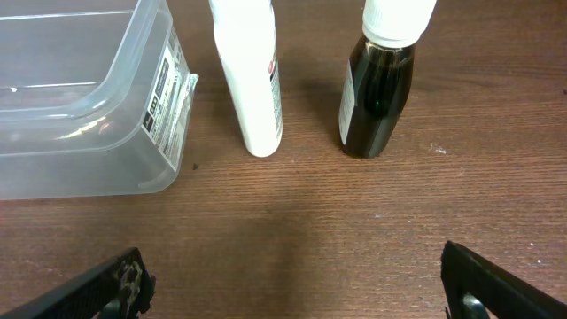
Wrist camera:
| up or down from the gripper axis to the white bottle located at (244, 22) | Up. |
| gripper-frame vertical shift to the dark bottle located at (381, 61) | Up 5.6 centimetres. |
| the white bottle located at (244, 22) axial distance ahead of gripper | 7.0 centimetres. |
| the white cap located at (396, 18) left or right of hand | Right. |
